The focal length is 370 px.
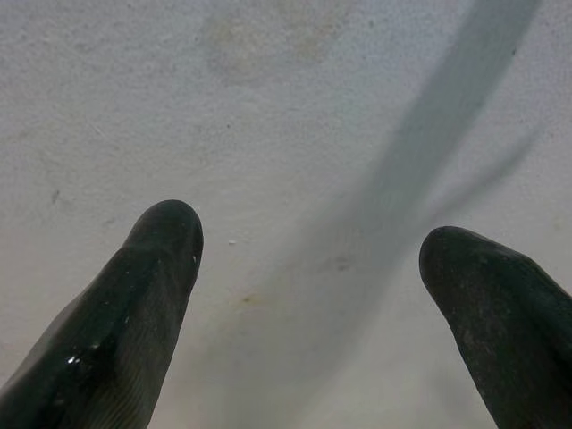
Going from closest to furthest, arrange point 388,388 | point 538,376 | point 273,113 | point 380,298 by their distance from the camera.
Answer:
point 538,376, point 273,113, point 380,298, point 388,388

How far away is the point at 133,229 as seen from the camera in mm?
86

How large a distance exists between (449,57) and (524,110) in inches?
2.60

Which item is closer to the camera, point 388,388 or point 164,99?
point 164,99

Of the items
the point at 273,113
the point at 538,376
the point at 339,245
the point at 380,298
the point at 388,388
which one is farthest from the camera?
the point at 388,388

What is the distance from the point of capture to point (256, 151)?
20.4 cm

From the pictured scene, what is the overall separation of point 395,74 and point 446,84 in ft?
0.103

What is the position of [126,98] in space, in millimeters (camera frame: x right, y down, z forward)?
(-79, -55, 175)

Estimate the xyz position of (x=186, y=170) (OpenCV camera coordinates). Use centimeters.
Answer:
(-5.8, -2.4, 20.4)

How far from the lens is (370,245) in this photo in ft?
0.868

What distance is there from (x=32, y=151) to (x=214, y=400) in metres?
0.281

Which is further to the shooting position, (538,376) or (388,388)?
(388,388)

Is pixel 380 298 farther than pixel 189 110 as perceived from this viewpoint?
Yes

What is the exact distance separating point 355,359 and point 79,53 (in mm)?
328

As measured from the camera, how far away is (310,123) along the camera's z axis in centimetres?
20.0

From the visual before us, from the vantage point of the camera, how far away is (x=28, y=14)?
0.487 ft

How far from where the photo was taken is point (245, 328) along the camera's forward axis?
296 millimetres

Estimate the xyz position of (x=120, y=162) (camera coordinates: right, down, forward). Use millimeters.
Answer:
(-91, -27, 194)

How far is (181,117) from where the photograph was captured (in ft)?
0.608

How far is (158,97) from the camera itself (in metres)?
0.177

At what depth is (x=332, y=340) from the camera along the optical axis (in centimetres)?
32.8

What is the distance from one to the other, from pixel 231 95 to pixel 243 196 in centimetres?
6.2

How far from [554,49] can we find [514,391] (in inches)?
8.09
